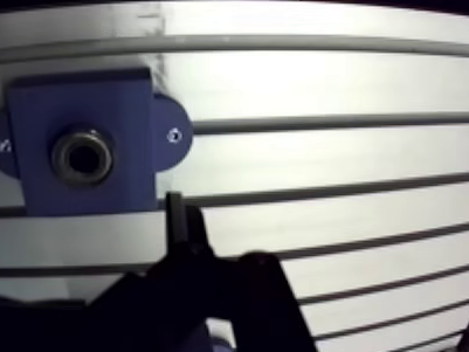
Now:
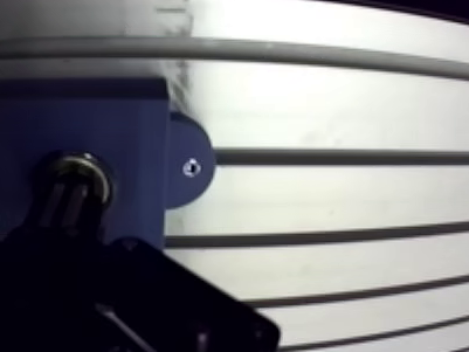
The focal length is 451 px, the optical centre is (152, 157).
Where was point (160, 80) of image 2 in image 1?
[145, 69]
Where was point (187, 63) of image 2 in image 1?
[164, 55]
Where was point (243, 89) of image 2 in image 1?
[210, 73]
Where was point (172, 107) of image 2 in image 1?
[155, 89]
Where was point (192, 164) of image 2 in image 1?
[175, 132]
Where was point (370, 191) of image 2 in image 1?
[326, 152]
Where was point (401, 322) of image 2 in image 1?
[378, 276]
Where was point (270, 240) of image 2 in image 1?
[247, 200]
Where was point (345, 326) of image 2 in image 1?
[325, 281]
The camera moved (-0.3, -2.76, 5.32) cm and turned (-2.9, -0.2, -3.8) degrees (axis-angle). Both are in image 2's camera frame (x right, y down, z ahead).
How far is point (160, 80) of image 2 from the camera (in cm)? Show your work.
In image 1: (145, 69)
Lens distortion: small
With the camera's turn undone = (145, 69) rotated by (2.9, 0.2, 3.8) degrees = (153, 45)
Shift in y = 45 - 80 = -35 px
Pixels from centre = 45 - 157 = -112 px
Depth = (focal length * move down - pixels from centre * move ahead) / shift = (451 * (-2.76) - (-112) * 5.32) / (-35) = (-1244.76 - (-595.84)) / (-35) = -648.92 / (-35) = 18.5 cm
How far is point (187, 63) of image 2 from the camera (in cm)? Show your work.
In image 1: (164, 55)
Lens distortion: small
With the camera's turn undone = (164, 55) rotated by (2.9, 0.2, 3.8) degrees = (173, 32)
Shift in y = 32 - 63 = -31 px
Pixels from centre = 32 - 157 = -125 px
Depth = (focal length * move down - pixels from centre * move ahead) / shift = (451 * (-2.76) - (-125) * 5.32) / (-31) = (-1244.76 - (-665)) / (-31) = -579.76 / (-31) = 18.7 cm
